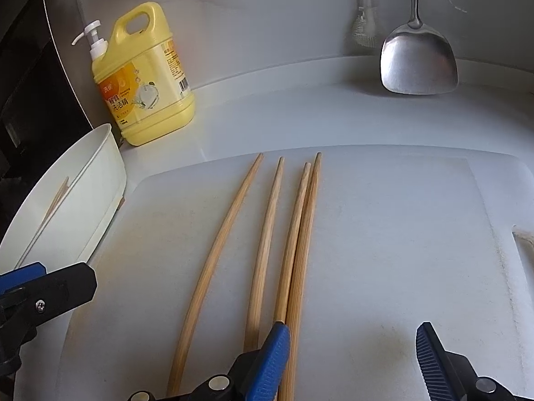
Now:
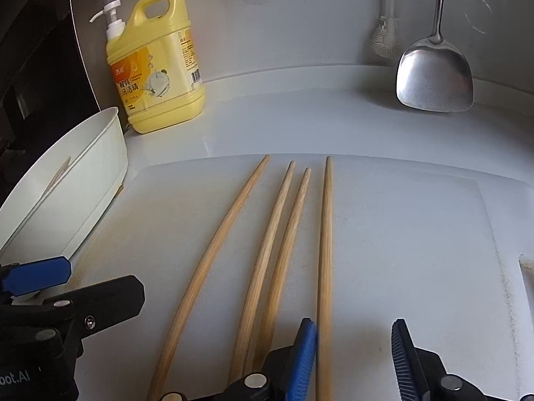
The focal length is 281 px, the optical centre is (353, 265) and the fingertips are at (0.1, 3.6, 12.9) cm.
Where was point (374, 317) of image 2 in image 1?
[375, 309]
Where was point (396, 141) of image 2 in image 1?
[385, 127]
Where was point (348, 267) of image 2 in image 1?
[346, 257]
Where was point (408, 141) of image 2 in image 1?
[397, 126]
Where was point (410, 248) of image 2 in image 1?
[405, 232]
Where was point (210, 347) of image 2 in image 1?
[222, 343]
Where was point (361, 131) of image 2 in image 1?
[350, 121]
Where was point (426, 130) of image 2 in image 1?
[414, 114]
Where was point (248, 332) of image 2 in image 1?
[255, 327]
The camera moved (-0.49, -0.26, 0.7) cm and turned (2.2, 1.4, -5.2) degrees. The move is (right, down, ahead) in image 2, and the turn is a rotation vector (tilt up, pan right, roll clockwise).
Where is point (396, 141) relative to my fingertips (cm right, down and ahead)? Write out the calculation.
Match in image 1: (385, 127)
Lens distortion: too large to triangulate
Estimated depth ~ 25.3 cm
Right of the camera ~ 4.2 cm
Down from the camera ~ -12.1 cm
Offset = (right, down, depth) - fingertips = (4.2, -12.1, 25.3) - (0.1, 3.6, 12.9) = (4.1, -15.7, 12.4) cm
Between the fingers? no
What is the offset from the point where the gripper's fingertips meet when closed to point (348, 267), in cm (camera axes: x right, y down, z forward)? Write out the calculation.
Match in image 1: (346, 257)
Lens distortion: small
Corrected for the turn = (346, 257) rotated by (-2.2, -1.4, 5.2) degrees = (339, 267)
Disparity in x = 339 - 348 = -9 px, too small to triangulate
Estimated depth ~ 15.3 cm
Right of the camera = (x - centre x) * depth / focal length = (348 - 353) * 15.3 / 281 = -0.3 cm
Down from the camera = (y - centre y) * depth / focal length = (267 - 265) * 15.3 / 281 = 0.1 cm
Offset = (right, down, depth) - fingertips = (-0.3, 0.1, 15.3) - (0.1, 3.6, 12.9) = (-0.4, -3.5, 2.4) cm
Between the fingers? no
